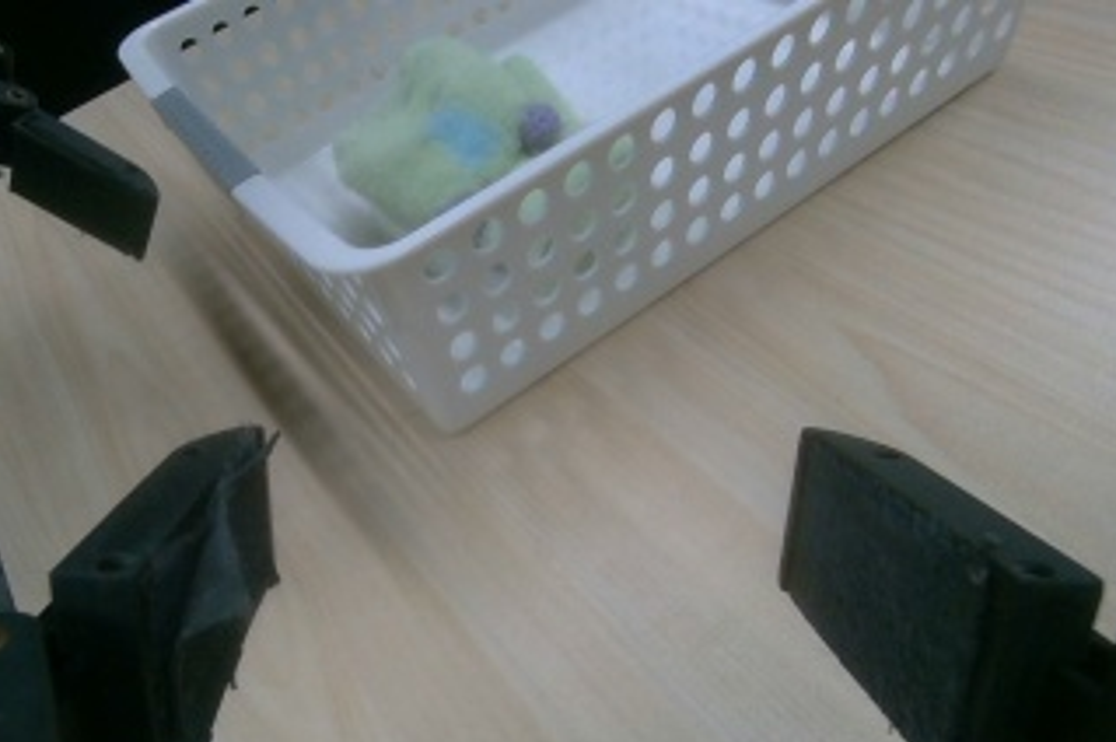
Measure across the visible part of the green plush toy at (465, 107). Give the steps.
Real size ≈ 8.5 cm
Edge pixels: (356, 190), (529, 60)
Size in the image = √((529 − 356)² + (190 − 60)²) = 216 px
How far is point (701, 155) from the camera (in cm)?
22.2
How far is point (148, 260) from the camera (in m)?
0.35
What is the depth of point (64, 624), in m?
0.06
